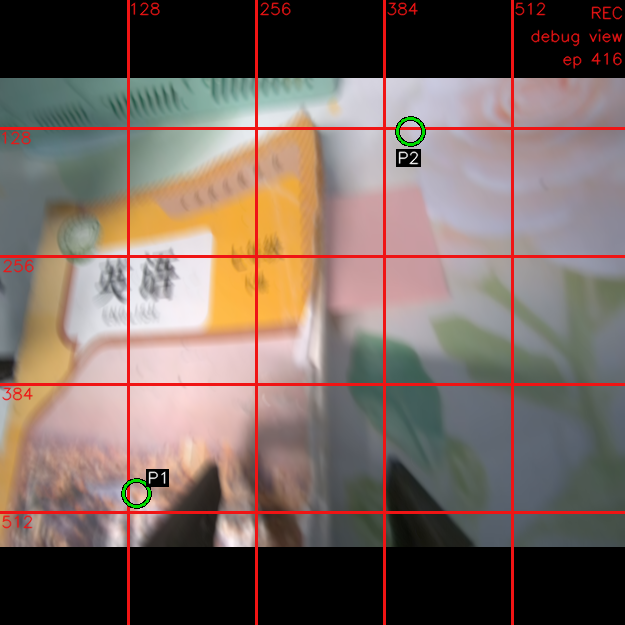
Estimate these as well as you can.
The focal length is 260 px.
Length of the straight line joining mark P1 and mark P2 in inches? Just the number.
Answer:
8.0
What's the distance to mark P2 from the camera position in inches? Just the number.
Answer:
5.2
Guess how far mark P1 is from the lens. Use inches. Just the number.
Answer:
4.5
